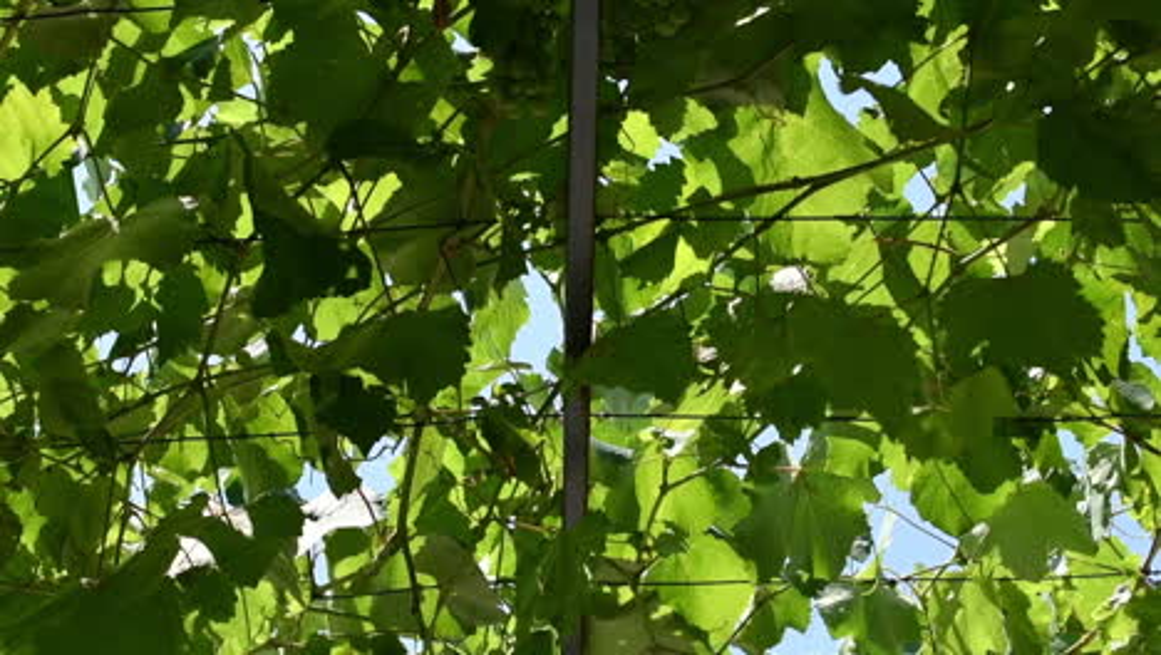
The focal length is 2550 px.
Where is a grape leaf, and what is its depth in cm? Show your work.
Location: (1020, 321)
Opposite edges: (941, 316), (1100, 323)
Size in the image = sqrt((1100 - 941)^2 + (323 - 316)^2) = 159 px
Actual size: about 13.2 cm
Depth = focal length * actual size / size in the image = 2550 * 13.2 / 159 = 211.7 cm
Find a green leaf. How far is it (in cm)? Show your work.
Location: (102, 246)
Opposite edges: (8, 289), (189, 219)
Size in the image = sqrt((189 - 8)^2 + (289 - 219)^2) = 194 px
Actual size: about 16.3 cm
Depth = focal length * actual size / size in the image = 2550 * 16.3 / 194 = 214.3 cm
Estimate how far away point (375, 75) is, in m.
2.14
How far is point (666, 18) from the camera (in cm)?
213.5
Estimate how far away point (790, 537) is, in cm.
272.3
